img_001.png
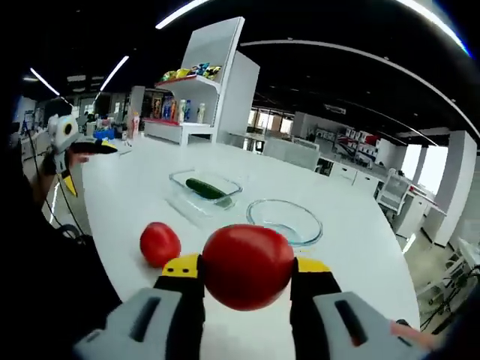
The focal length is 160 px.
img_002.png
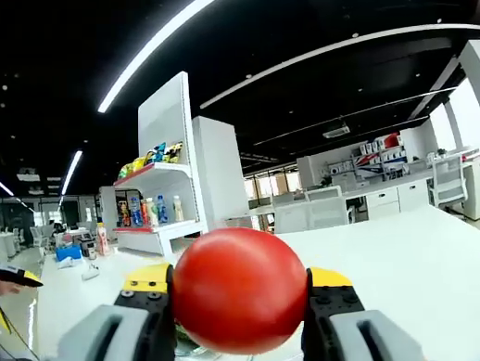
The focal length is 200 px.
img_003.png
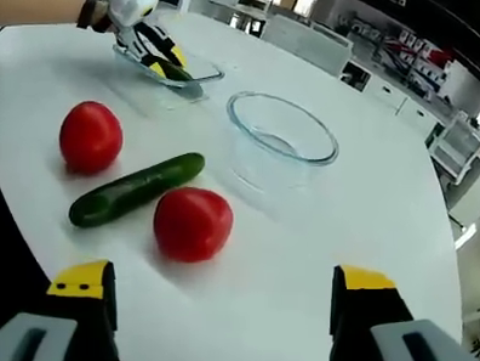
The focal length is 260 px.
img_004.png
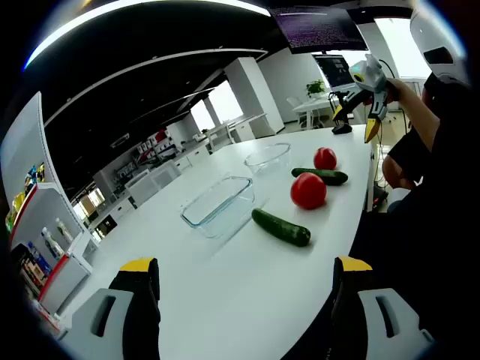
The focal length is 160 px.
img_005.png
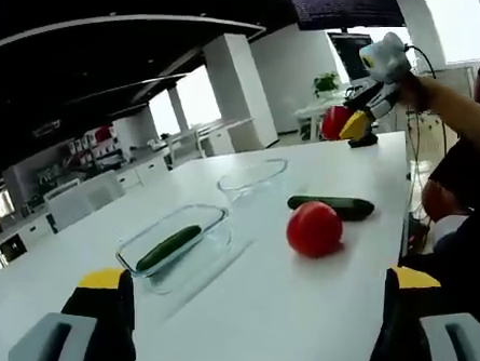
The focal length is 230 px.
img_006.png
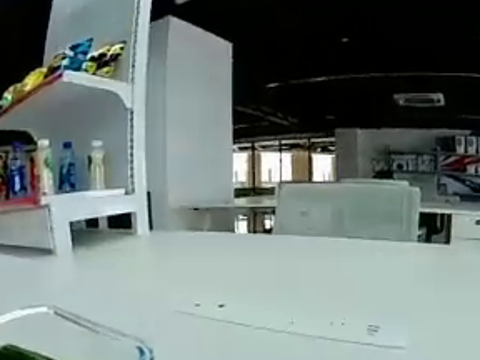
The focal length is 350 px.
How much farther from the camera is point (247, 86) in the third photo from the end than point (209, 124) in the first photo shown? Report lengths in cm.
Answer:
234.7 cm
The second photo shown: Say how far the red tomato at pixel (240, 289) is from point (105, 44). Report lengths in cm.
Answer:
263.4 cm
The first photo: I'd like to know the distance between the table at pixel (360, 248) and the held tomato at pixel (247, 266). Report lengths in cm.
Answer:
43.0 cm
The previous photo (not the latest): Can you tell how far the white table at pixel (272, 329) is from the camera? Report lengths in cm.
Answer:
19.8 cm
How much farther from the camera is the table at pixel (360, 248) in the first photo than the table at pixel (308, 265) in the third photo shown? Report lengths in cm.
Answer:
7.5 cm
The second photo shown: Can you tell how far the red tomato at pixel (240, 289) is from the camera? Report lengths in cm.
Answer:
6.5 cm
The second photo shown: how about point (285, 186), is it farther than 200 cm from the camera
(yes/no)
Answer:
yes
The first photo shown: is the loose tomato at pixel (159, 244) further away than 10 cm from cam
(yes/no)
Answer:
yes
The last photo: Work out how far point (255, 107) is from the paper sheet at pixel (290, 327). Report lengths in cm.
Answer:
582.7 cm
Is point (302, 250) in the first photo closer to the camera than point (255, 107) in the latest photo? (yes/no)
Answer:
yes
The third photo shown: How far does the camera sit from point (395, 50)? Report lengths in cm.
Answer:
518.0 cm
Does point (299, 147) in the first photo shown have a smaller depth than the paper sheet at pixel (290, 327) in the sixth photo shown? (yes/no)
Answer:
no
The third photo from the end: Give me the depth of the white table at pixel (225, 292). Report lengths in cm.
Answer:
21.2 cm
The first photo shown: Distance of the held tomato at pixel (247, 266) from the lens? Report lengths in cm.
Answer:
7.8 cm
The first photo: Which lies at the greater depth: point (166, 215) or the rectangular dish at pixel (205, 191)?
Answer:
the rectangular dish at pixel (205, 191)
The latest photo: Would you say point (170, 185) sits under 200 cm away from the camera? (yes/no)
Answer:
no
